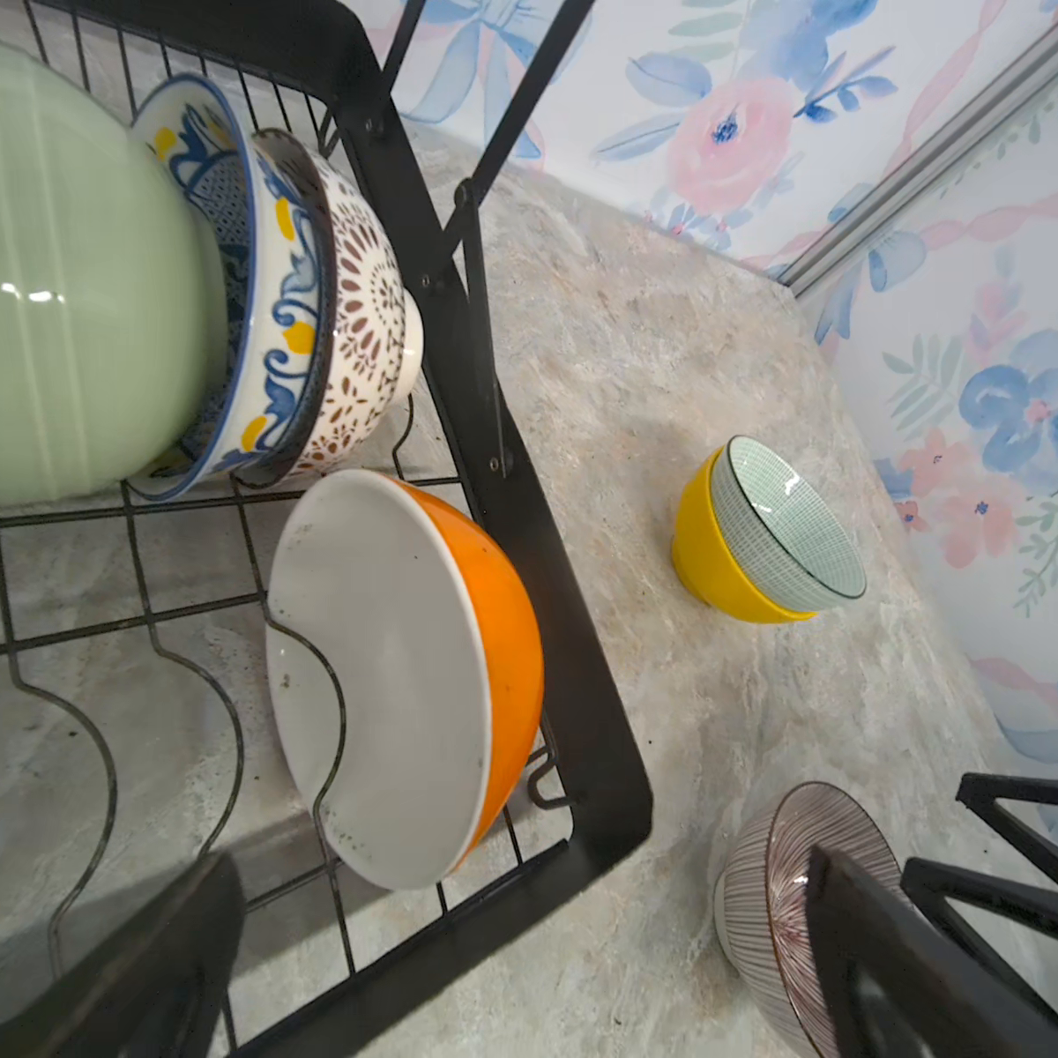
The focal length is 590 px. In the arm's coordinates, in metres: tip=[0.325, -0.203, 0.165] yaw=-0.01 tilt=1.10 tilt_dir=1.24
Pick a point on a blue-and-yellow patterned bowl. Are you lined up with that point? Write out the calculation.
Blue-and-yellow patterned bowl: pixel (281, 302)
Going straight down, the gripper lands at: (301, 897)
Offset right in the picture: about -0.056 m
Offset up in the picture: about 0.128 m
Picture right, in the arm's axes = (cos(yaw), sin(yaw)) = (cos(-0.01), sin(-0.01)) = (1.000, -0.010)
Picture up, in the arm's axes = (-sin(yaw), cos(yaw)) = (0.010, 1.000)
Move = offset right * picture right + offset up * picture up = -0.056 * (1.000, -0.010) + 0.128 * (0.010, 1.000) = (-0.055, 0.129) m
Target = tip + move = (0.325, -0.203) + (-0.055, 0.129) = (0.270, -0.074) m
Distance to move = sqrt((-0.055)^2 + 0.129^2) = 0.140 m
Lined up (within 0.02 m)? 0.140 >= 0.02, so no
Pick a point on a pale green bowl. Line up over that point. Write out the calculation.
Pale green bowl: pixel (61, 294)
Going straight down, the gripper lands at: (301, 897)
Offset right in the picture: about -0.098 m
Offset up in the picture: about 0.105 m
Picture right, in the arm's axes = (cos(yaw), sin(yaw)) = (cos(-0.01), sin(-0.01)) = (1.000, -0.010)
Picture up, in the arm's axes = (-sin(yaw), cos(yaw)) = (0.010, 1.000)
Move = offset right * picture right + offset up * picture up = -0.098 * (1.000, -0.010) + 0.105 * (0.010, 1.000) = (-0.097, 0.106) m
Target = tip + move = (0.325, -0.203) + (-0.097, 0.106) = (0.228, -0.097) m
Distance to move = sqrt((-0.097)^2 + 0.106^2) = 0.144 m
Lined up before moving (within 0.02 m)? 0.144 >= 0.02, so no
